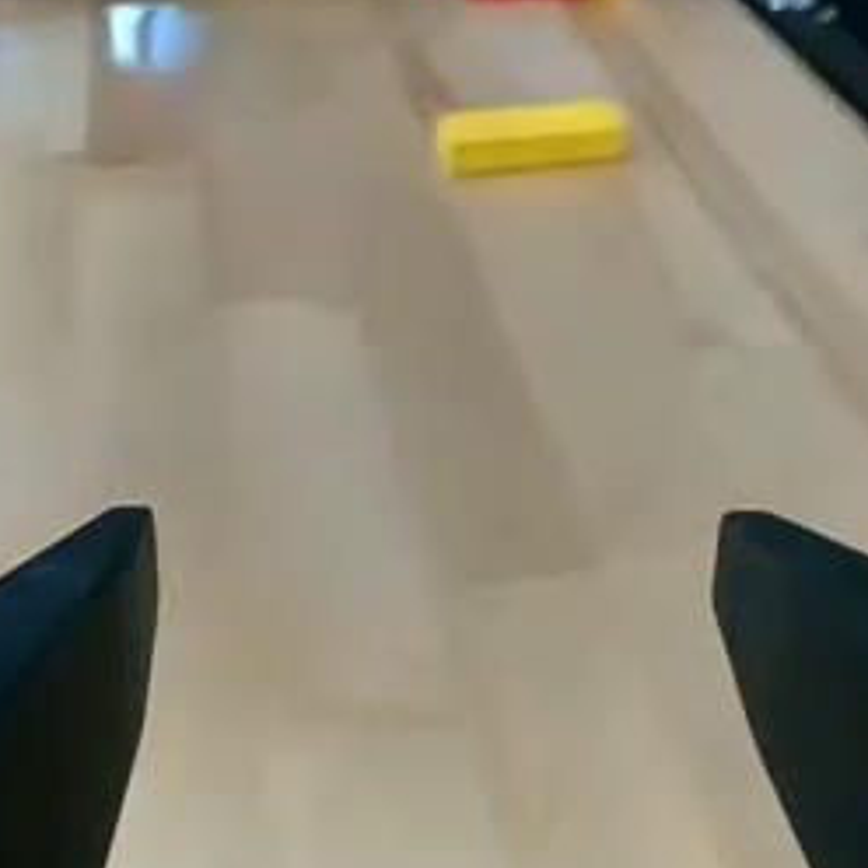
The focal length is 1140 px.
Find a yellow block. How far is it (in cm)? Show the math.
Location: (558, 134)
Endpoints: (438, 145), (626, 130)
Span in pixels = √((626 − 438)² + (145 − 130)²) = 189 px
Physical span ≈ 7.7 cm
Depth = focal length × physical span ÷ span in pixels = 1140 × 7.7 ÷ 189 = 46.4 cm
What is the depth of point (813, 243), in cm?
41.2
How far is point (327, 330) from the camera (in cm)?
37.9
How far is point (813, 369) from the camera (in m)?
0.360
